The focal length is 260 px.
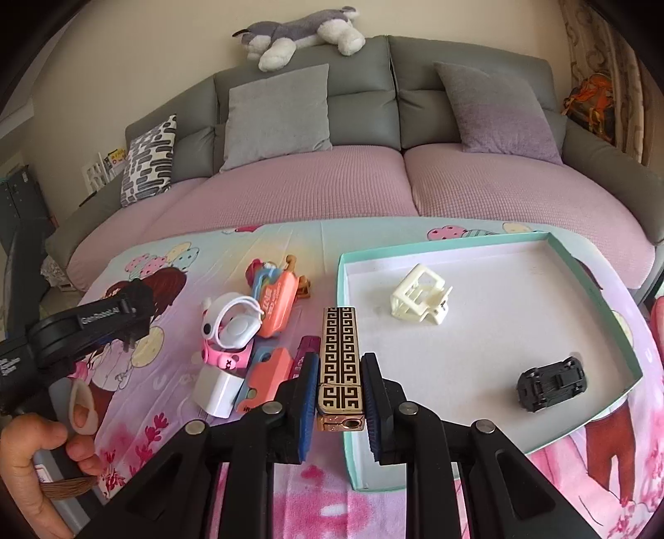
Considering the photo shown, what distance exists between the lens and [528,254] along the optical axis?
26.5 cm

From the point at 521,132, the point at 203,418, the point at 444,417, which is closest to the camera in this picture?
the point at 444,417

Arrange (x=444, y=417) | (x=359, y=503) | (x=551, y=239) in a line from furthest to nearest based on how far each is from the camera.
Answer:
(x=551, y=239) → (x=444, y=417) → (x=359, y=503)

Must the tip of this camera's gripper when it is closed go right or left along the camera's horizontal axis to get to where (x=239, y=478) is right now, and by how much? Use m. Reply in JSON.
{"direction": "left", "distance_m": 0.025}

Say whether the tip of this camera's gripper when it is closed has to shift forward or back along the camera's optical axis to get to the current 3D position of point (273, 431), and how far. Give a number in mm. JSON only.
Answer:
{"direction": "back", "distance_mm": 58}

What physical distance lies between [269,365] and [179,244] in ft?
1.24

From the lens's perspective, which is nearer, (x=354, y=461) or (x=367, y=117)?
(x=354, y=461)

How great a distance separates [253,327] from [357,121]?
837 mm

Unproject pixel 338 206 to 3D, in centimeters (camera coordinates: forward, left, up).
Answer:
(45.9, -0.3, 16.2)

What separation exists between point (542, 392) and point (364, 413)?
0.15 metres

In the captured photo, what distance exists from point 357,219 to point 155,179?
101.6 centimetres

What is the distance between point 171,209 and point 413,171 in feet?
2.35

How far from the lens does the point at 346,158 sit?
64.1 centimetres

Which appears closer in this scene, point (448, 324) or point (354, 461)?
point (354, 461)

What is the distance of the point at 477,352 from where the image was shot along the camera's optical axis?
0.650 ft

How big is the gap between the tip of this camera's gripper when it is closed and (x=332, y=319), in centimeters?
2.5

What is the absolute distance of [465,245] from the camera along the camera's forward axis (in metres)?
0.27

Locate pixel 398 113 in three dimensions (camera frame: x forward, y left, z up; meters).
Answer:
(0.756, -0.229, 0.664)

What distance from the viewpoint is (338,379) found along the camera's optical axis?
0.339ft

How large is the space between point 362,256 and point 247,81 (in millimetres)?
1033

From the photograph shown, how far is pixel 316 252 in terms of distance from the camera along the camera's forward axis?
337mm

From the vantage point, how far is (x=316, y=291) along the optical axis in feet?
0.95

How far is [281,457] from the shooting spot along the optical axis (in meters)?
0.07

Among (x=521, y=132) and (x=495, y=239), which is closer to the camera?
(x=495, y=239)

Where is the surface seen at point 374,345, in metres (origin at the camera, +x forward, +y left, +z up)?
(0.226, -0.035, -0.048)

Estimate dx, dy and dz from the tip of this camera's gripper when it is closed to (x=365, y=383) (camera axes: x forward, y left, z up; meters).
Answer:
(-0.032, -0.011, 0.000)

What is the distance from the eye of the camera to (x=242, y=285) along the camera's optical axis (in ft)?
1.03
